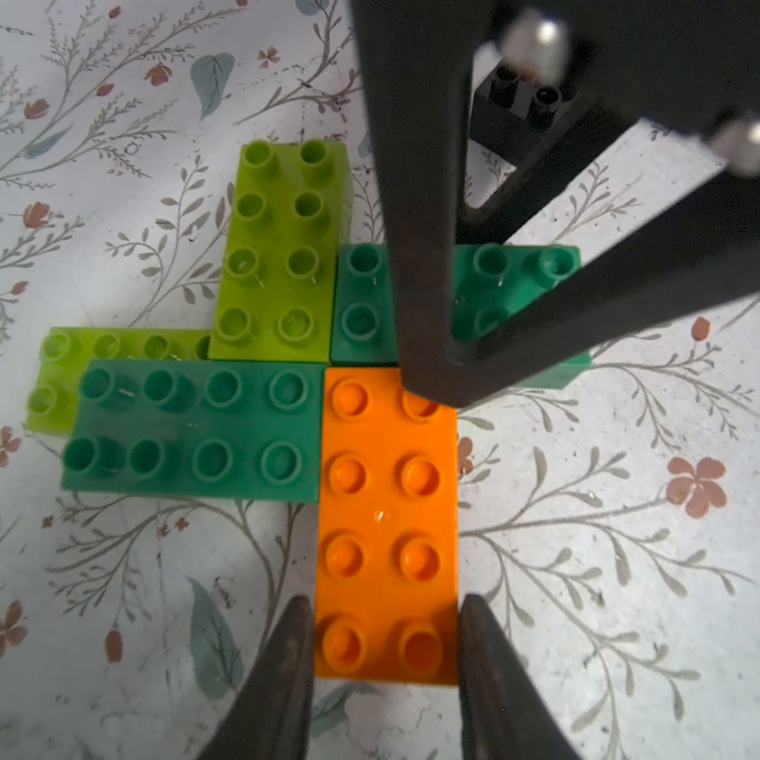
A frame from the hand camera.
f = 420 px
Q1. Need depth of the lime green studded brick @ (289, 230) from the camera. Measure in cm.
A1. approximately 10.9 centimeters

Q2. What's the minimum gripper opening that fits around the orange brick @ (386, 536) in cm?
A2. approximately 2.8 centimeters

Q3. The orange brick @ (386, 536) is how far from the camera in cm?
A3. approximately 8.6 centimeters

